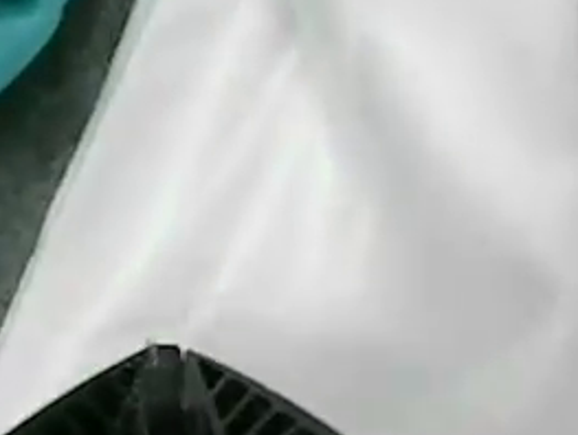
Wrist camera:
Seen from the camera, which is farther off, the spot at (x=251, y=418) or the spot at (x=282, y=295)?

The spot at (x=282, y=295).

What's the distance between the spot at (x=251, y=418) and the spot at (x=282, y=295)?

2.5 centimeters.

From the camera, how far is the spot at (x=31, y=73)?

14.1 centimeters.

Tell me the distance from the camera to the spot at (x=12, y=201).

14.1 centimeters.

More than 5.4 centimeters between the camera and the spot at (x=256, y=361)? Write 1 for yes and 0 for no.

1

